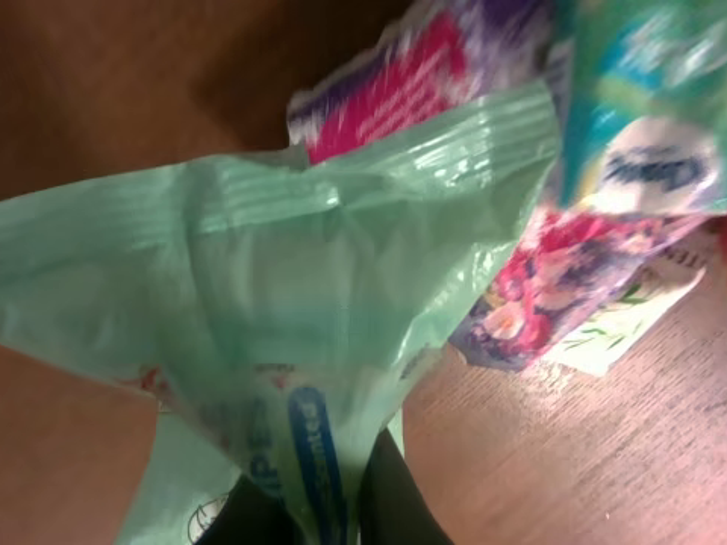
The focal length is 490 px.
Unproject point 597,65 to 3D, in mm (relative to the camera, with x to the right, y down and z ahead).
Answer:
(63, -56, 139)

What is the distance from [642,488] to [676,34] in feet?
0.820

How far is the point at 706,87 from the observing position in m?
0.140

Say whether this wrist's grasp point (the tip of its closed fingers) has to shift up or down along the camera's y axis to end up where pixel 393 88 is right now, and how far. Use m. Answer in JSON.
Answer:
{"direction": "up", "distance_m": 0.092}

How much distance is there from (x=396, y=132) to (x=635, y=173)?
7.0 cm

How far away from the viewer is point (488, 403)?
253 millimetres

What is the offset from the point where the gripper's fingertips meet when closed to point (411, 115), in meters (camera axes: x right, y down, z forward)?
(0.023, -0.084, 0.061)

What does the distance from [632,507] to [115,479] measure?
27.8cm

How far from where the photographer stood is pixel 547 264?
0.176m

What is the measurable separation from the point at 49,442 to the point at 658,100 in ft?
0.851

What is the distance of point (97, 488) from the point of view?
21.5 cm

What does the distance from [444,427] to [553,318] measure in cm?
9.7

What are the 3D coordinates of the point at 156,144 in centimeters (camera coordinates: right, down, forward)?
(-8.3, -5.1, 19.0)

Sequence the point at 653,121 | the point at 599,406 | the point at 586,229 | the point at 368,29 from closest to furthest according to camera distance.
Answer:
the point at 653,121 → the point at 586,229 → the point at 368,29 → the point at 599,406

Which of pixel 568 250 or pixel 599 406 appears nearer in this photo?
pixel 568 250

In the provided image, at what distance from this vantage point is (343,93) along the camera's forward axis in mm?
156

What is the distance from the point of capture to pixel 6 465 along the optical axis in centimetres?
20.3

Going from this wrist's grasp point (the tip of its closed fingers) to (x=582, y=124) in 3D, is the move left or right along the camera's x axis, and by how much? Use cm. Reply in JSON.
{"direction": "right", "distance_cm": 6.9}

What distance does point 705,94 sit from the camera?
5.54 inches

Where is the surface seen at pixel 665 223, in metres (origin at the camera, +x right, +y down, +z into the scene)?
(0.102, -0.017, 0.176)

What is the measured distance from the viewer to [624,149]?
0.144 m

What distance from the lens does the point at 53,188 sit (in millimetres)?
180

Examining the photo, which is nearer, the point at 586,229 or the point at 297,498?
the point at 297,498

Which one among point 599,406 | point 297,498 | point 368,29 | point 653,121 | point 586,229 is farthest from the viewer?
point 599,406

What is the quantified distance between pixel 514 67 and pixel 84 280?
164 mm

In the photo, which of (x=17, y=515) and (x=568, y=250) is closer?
(x=568, y=250)

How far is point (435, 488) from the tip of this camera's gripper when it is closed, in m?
0.185
